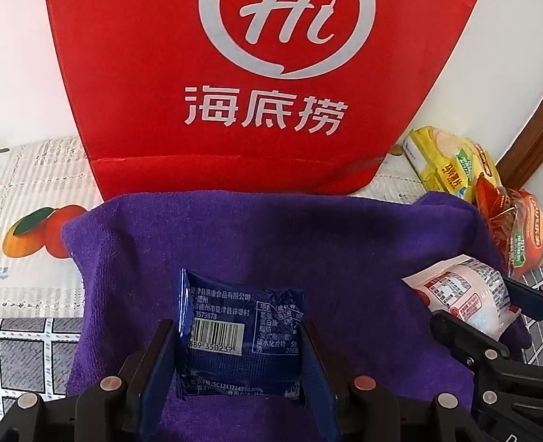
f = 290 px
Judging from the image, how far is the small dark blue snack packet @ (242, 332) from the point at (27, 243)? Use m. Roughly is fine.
0.19

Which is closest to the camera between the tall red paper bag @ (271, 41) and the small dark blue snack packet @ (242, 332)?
small dark blue snack packet

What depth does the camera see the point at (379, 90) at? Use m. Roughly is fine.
0.16

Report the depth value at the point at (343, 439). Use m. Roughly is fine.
0.06

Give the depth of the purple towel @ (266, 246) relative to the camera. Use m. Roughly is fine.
0.19

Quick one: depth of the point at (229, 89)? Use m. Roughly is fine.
0.15

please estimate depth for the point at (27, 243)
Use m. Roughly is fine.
0.16

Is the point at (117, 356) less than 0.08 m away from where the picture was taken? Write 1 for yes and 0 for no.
0

